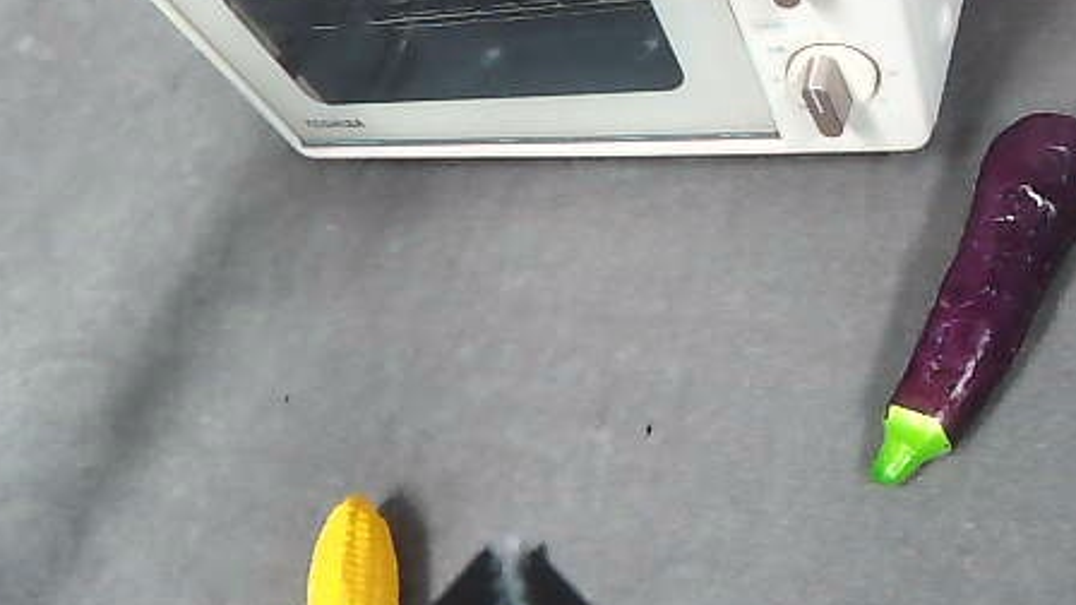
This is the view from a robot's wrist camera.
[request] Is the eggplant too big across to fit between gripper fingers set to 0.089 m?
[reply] No.
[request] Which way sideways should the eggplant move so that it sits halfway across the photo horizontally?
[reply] Left.
